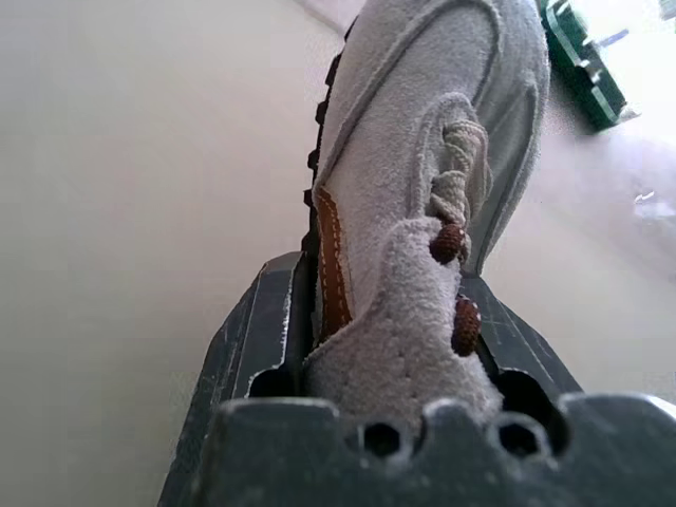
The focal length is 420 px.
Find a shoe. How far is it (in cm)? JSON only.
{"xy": [430, 113], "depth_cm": 7.1}
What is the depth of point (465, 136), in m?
0.072
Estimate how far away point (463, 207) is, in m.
0.071
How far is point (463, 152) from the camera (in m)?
0.072
